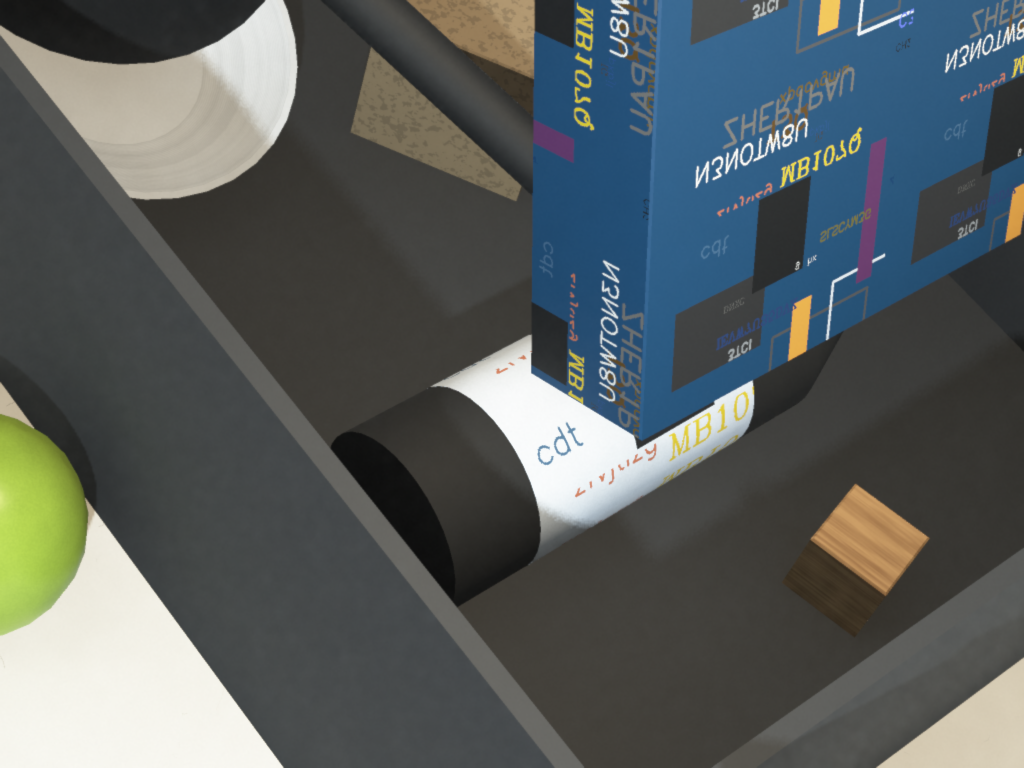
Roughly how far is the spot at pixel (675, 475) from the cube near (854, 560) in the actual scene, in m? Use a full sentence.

The 3D distance between the spot at pixel (675, 475) and the cube near (854, 560) comes to 0.076 meters.

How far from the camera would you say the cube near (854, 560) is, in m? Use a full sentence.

The camera depth at the cube near (854, 560) is 0.799 meters.

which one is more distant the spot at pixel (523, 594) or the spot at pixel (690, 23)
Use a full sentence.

Of the spot at pixel (523, 594) and the spot at pixel (690, 23), the one farther from the camera is the spot at pixel (523, 594).

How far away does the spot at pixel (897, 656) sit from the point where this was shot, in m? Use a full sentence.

The distance from the camera to the spot at pixel (897, 656) comes out to 0.620 meters.

